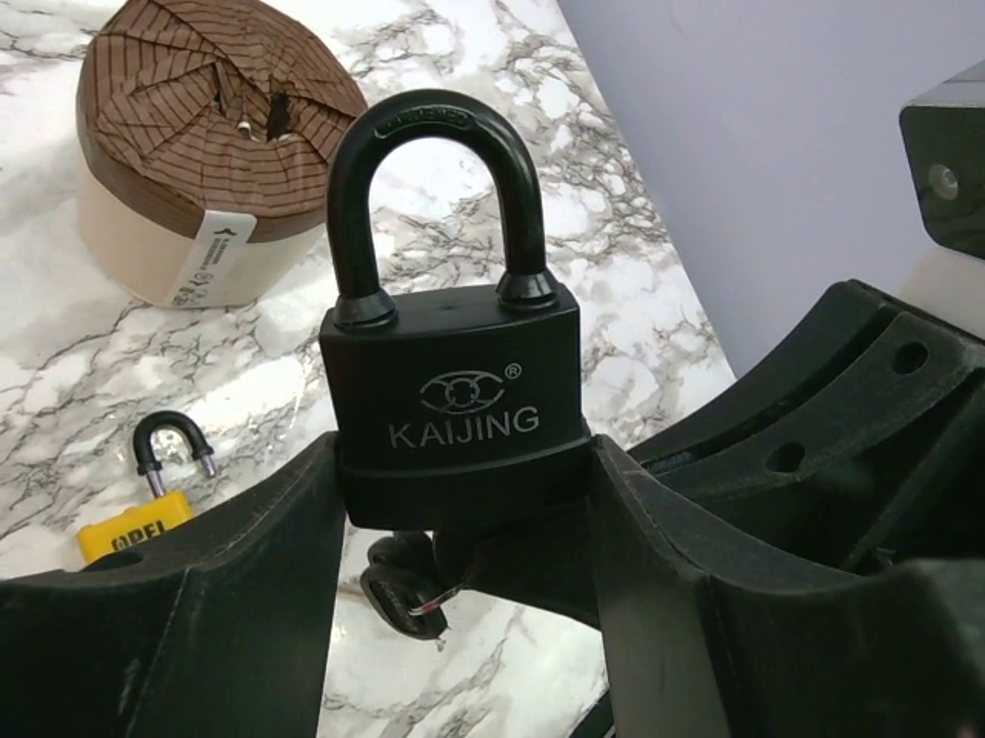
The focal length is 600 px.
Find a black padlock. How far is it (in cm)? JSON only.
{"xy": [456, 383], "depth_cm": 11.8}
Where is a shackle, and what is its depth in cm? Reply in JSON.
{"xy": [419, 114], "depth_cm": 10.3}
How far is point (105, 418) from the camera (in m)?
0.286
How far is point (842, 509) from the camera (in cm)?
13.9
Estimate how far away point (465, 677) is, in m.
0.363
